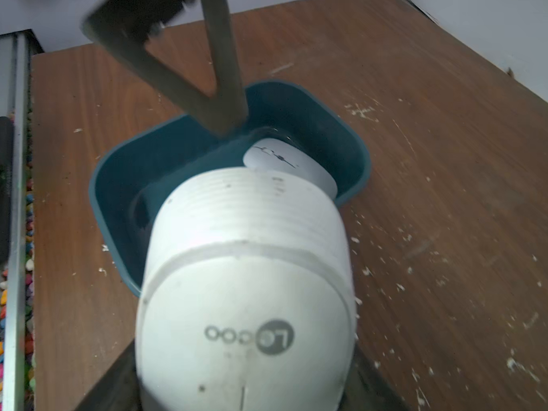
**How far away from the viewer does point (161, 24) sit, in millimeters?**
107 mm

**What's the distance to point (62, 47) from the camera position, in millimeters?**
425 mm

**Would you say point (5, 133) lies more than 200 mm from where the camera is?**
Yes

**How distant is point (62, 47) from point (5, 133), in millimeters?**
233 mm

**Depth reading at point (4, 164), in millimeters?**
269 mm

**Estimate the real-world distance between point (46, 188) and point (161, 24). Measure in millimeters.**
274 mm

**Work out how far point (79, 180) is from the camera's viewpoint. Measure in millimeters.**
283 mm

**Depth to point (421, 302), please. Measure in millimeters.**
275 mm

